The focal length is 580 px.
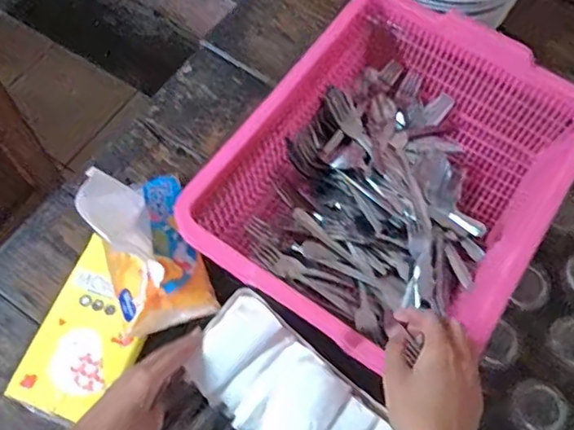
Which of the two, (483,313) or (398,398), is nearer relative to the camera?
(398,398)

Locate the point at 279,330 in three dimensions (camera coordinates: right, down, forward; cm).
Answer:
(-0.8, 11.3, 56.1)

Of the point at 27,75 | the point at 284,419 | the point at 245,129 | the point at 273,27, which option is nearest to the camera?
the point at 284,419

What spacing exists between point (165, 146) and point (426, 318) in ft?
1.359

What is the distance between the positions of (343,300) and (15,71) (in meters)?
1.358

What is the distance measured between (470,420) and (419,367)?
49 millimetres

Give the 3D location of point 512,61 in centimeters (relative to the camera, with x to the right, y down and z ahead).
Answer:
(26.1, -17.8, 66.7)

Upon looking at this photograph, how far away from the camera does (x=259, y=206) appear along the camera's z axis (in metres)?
0.679

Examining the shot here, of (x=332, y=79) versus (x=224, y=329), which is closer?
(x=224, y=329)

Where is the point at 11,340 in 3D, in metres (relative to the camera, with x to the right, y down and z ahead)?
(-0.293, 0.134, 0.613)

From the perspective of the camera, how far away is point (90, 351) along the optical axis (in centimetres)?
58.6

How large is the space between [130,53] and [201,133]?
3.802ft

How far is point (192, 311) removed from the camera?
59.2 centimetres

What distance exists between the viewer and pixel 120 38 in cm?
175.6

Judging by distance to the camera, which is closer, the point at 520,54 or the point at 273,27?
the point at 520,54

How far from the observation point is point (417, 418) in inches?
15.96

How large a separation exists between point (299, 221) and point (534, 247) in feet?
0.785

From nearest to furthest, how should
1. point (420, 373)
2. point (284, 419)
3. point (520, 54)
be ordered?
1. point (420, 373)
2. point (284, 419)
3. point (520, 54)

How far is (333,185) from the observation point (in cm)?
66.2

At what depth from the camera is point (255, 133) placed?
0.602 meters

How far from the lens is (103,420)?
47.5 cm

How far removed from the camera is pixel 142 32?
1.750m

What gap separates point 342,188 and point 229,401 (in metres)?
0.264
